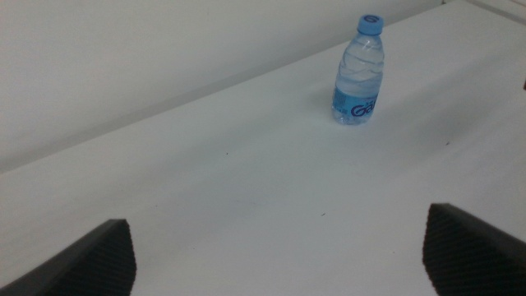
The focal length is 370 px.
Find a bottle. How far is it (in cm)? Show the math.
Position in the image: (358, 78)
Edges: (339, 65), (382, 74)
Size in pixels = √((382 − 339)² + (74 − 65)²) = 44 px
Physical size ≈ 6.2 cm
Distance from the camera = focal length × physical size ÷ size in pixels = 370 × 6.2 ÷ 44 = 52.1 cm
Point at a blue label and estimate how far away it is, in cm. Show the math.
Position in the image: (357, 107)
Edges: (334, 100), (373, 107)
Size in pixels = √((373 − 334)² + (107 − 100)²) = 40 px
Physical size ≈ 5.8 cm
Distance from the camera = focal length × physical size ÷ size in pixels = 370 × 5.8 ÷ 40 = 53.6 cm
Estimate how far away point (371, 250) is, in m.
0.44
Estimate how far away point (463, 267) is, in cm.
8.0
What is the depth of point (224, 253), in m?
0.44
